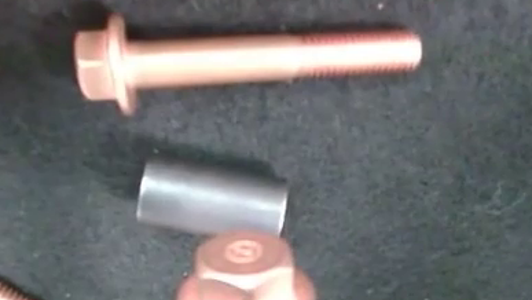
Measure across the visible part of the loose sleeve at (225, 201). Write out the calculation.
True size ≈ 3.7 cm
Endpoints: (140, 190), (287, 210)
Size in pixels = √((287 − 140)² + (210 − 190)²) = 148 px
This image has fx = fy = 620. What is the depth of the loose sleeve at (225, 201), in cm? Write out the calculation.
Distance = focal length × true size ÷ size in pixels = 620 × 3.7 ÷ 148 = 15.5 cm
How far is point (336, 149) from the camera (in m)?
0.162
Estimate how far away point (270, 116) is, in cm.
15.7
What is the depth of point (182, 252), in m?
0.174
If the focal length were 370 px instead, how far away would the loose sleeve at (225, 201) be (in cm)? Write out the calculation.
Distance = focal length × true size ÷ size in pixels = 370 × 3.7 ÷ 148 = 9.2 cm
